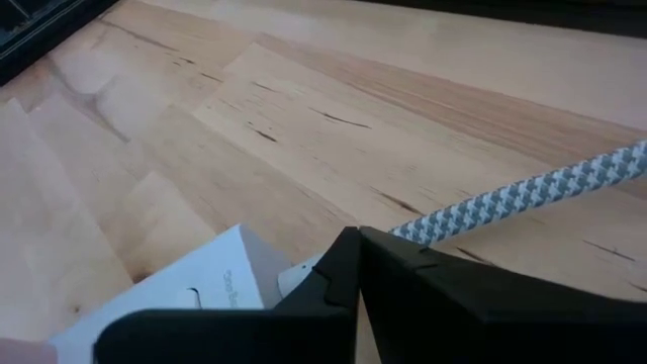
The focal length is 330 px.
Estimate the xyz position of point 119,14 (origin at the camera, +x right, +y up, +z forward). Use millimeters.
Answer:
(-245, 203, 389)

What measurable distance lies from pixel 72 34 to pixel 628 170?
54.2 cm

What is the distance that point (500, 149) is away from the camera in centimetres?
13.7

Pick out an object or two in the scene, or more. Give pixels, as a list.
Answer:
- braided cable (526, 192)

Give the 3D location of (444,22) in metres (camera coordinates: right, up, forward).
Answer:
(0.071, 0.096, 0.193)

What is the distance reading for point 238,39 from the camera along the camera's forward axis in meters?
0.263

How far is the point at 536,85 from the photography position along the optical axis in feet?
0.487

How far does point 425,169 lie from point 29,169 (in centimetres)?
30.2

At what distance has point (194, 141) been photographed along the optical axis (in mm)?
209

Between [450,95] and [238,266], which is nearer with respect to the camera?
[238,266]

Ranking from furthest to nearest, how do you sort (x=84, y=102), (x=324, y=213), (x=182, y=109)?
(x=84, y=102)
(x=182, y=109)
(x=324, y=213)

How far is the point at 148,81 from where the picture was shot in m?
0.273

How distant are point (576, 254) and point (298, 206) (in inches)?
4.21

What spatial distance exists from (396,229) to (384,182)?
0.030 metres

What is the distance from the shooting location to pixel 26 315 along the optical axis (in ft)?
0.569

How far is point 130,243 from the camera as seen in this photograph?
17.8cm

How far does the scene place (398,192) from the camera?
0.465 ft

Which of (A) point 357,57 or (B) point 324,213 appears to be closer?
(B) point 324,213
